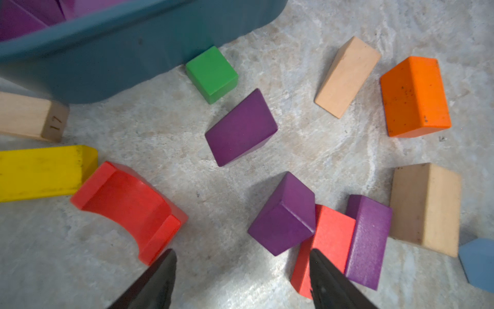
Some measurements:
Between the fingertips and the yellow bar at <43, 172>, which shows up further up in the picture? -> The yellow bar at <43, 172> is further up in the picture.
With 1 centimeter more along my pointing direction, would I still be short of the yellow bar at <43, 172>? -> yep
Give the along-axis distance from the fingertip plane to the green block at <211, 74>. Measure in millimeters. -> That'd be 83 millimeters.
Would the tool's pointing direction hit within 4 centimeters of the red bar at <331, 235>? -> nope
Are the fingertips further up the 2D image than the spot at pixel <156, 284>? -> Yep.
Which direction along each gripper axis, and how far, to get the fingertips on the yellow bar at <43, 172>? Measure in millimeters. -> Shift 125 millimeters left, 31 millimeters up and 29 millimeters forward.
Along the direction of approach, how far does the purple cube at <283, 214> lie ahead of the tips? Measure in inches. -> The purple cube at <283, 214> is 0.9 inches ahead.
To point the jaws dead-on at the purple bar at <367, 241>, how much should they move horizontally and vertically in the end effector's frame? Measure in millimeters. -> The alignment correction needed for the purple bar at <367, 241> in the tool frame is 93 millimeters right and 24 millimeters down.
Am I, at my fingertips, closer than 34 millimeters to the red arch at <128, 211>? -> nope
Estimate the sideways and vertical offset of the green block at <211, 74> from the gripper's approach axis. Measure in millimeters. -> You'd move 24 millimeters left and 81 millimeters up.
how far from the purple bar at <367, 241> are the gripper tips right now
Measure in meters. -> About 0.100 meters straight-line.
